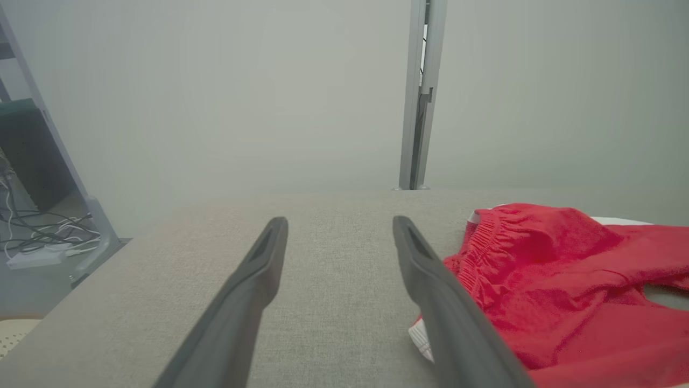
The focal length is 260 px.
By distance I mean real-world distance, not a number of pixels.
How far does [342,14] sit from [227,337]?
621mm

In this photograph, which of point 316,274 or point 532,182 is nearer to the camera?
point 316,274

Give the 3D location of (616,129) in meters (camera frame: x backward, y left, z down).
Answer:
(-0.618, -0.670, -0.143)

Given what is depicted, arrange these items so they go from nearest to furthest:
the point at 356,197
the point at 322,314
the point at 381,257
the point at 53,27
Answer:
the point at 322,314
the point at 381,257
the point at 356,197
the point at 53,27

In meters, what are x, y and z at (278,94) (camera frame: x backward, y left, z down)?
(-0.624, 0.151, -0.219)

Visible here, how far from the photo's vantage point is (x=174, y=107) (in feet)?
2.143

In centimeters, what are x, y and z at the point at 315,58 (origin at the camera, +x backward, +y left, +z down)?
(-58.3, 6.0, -28.4)

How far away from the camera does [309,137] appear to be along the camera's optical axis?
0.670 m

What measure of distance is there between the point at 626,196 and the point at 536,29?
1.245 ft

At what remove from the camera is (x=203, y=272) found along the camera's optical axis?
28.6 centimetres

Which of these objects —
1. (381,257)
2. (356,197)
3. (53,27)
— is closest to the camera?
(381,257)

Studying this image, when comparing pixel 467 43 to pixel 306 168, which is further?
pixel 306 168

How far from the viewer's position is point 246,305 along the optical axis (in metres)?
0.067

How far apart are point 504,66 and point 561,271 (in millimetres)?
524

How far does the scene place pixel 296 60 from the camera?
58.7 cm

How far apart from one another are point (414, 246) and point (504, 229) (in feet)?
0.703

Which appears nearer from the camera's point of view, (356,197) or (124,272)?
(124,272)

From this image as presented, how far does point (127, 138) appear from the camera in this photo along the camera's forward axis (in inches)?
27.58

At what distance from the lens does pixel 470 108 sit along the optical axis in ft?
2.063

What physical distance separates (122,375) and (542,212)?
39.1 centimetres

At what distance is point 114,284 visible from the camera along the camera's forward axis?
0.281 metres

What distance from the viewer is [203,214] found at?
410 mm

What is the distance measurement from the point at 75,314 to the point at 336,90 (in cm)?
56.2
